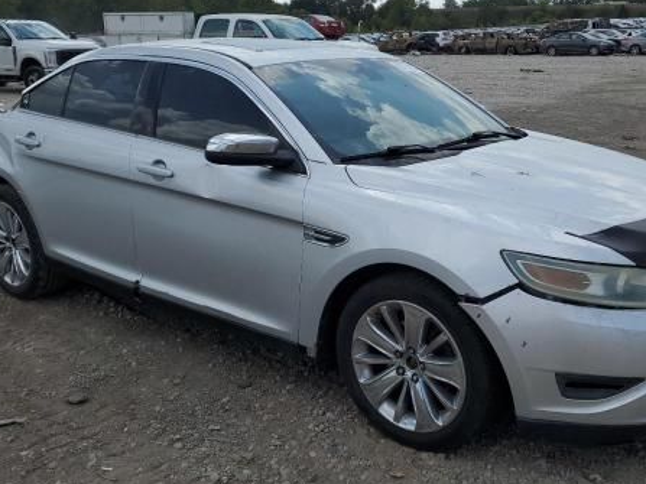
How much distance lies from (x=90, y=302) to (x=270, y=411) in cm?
196

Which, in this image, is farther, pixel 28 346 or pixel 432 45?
pixel 432 45

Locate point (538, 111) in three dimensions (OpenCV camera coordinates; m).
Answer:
(4.19, -2.53, 15.44)

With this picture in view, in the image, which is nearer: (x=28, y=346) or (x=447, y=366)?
(x=447, y=366)

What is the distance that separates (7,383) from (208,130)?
1635 mm

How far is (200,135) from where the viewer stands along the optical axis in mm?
4059

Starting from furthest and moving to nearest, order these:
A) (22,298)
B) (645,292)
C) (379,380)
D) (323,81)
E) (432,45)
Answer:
(432,45), (22,298), (323,81), (379,380), (645,292)

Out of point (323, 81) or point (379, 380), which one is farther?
point (323, 81)

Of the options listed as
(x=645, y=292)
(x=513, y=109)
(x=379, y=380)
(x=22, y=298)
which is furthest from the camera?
(x=513, y=109)

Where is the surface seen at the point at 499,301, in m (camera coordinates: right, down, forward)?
(0.65, 0.22, 2.92)

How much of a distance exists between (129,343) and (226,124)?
1.44 metres

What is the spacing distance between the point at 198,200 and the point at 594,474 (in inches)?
85.3

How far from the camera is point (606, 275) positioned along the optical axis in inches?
112

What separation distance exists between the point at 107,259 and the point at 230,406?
4.08 ft

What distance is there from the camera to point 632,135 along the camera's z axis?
12.0 meters

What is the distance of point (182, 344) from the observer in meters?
4.55

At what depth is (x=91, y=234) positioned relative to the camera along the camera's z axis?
462 centimetres

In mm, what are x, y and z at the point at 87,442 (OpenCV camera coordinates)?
(-1022, 874, 3574)

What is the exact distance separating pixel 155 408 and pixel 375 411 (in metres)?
1.10

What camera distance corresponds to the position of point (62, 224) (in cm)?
481

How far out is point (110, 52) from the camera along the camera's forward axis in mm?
4828

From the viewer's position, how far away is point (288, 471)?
330 cm

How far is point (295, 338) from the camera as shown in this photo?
3.65m
